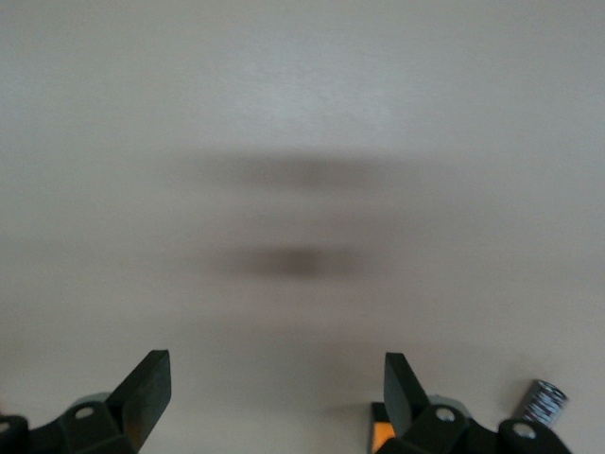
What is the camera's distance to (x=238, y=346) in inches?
15.93

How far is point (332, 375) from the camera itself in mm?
412

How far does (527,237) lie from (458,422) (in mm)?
324

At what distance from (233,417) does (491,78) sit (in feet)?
1.479

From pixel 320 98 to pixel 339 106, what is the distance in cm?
1.9

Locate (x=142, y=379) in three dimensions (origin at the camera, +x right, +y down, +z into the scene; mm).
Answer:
(-56, 52, 125)

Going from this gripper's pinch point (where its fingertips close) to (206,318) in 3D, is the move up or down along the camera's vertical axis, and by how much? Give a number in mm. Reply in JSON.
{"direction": "down", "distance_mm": 38}

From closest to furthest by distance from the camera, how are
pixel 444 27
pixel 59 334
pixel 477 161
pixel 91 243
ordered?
pixel 444 27, pixel 477 161, pixel 91 243, pixel 59 334

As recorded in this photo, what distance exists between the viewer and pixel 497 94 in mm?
332

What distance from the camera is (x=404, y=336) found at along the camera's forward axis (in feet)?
1.302

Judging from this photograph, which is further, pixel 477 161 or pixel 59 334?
pixel 59 334

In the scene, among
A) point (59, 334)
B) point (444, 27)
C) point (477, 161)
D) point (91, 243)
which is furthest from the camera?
point (59, 334)

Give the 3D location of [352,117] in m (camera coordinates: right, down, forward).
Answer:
(0.044, -0.103, 0.340)

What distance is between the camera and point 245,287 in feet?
1.267

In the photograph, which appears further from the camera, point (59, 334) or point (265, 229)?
point (59, 334)

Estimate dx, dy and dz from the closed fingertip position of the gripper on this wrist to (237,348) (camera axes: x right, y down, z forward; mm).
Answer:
(-64, 74, 242)

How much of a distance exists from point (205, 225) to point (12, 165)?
19.8 centimetres

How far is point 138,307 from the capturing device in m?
0.395

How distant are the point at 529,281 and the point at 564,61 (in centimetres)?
21.2

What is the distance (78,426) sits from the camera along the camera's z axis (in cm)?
10.0

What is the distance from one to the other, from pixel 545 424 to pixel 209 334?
1.233ft

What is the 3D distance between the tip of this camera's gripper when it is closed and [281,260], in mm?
216

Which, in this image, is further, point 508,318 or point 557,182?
point 508,318

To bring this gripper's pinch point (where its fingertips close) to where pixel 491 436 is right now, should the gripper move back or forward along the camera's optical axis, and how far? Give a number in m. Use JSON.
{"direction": "back", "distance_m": 0.062}

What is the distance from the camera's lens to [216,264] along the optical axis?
1.247ft

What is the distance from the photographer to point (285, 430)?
433 mm

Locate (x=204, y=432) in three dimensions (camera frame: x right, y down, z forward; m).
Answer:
(-0.120, 0.245, 0.436)
